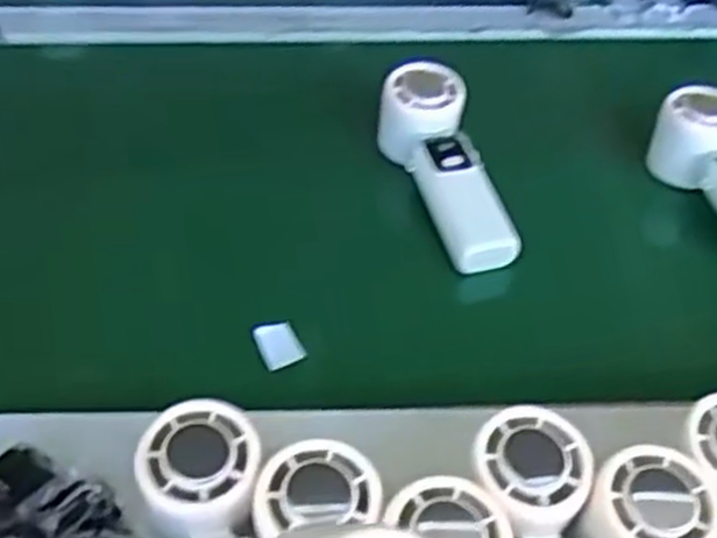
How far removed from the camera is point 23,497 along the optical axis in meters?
0.436

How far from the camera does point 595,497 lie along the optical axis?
407 millimetres

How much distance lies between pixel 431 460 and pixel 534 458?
56 millimetres

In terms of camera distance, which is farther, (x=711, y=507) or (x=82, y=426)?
(x=82, y=426)

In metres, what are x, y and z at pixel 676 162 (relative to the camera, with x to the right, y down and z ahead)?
(0.229, -0.077, 0.658)

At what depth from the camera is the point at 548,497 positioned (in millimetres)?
409

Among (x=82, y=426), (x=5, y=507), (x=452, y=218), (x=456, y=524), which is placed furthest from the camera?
(x=452, y=218)

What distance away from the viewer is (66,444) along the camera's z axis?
46.4cm

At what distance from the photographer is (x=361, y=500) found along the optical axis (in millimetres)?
399

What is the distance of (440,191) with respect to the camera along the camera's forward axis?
61.2cm

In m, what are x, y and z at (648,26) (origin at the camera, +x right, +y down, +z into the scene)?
(0.264, -0.221, 0.833)

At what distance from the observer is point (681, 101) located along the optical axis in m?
0.655

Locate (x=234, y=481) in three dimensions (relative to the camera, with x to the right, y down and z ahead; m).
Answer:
(-0.055, 0.094, 0.405)

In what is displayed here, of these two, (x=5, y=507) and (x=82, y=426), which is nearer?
(x=5, y=507)

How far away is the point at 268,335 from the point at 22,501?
168mm

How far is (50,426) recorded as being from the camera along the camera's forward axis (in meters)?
0.474

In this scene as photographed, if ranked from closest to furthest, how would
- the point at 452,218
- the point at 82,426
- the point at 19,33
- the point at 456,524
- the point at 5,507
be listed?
the point at 456,524
the point at 5,507
the point at 82,426
the point at 452,218
the point at 19,33

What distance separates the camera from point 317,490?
39.8 centimetres

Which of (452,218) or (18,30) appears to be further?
(18,30)

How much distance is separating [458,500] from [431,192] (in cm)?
26.8

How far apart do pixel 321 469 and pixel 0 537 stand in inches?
6.03

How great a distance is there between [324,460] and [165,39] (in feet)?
1.652

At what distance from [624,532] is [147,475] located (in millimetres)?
210
